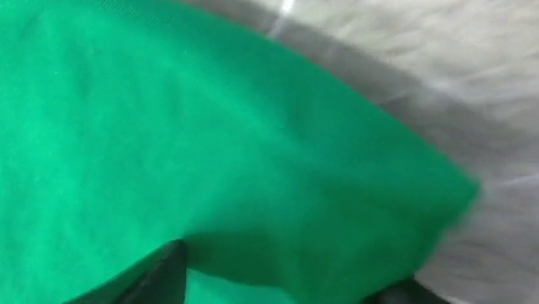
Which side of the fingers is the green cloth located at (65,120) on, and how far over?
It's 59 mm left.
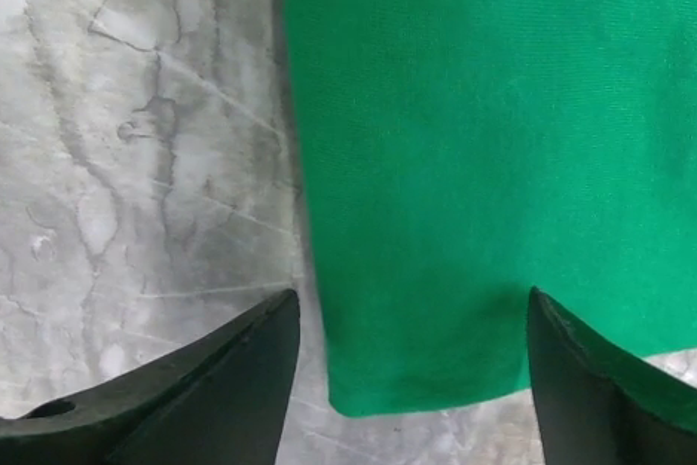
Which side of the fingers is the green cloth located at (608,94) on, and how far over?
It's 48 mm right.
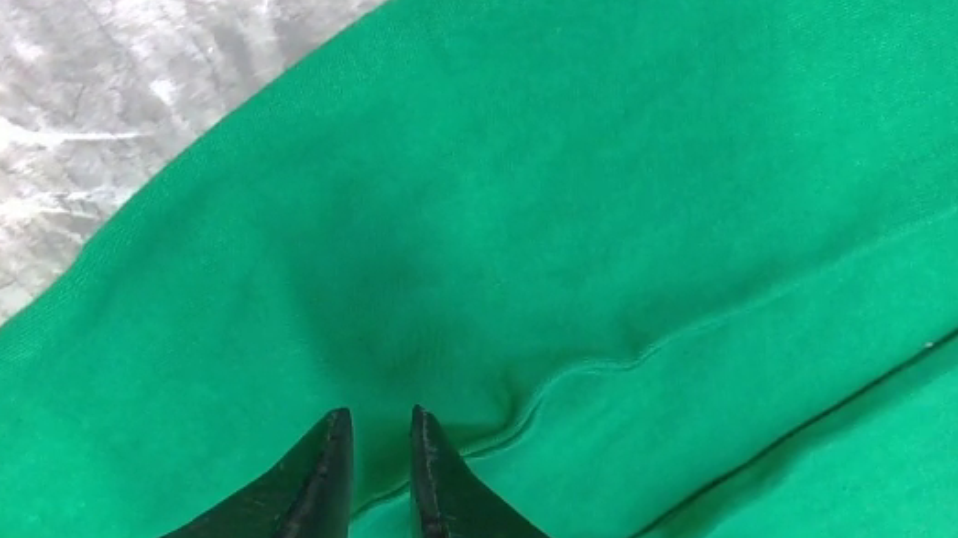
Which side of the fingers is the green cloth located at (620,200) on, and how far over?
It's 50 mm right.
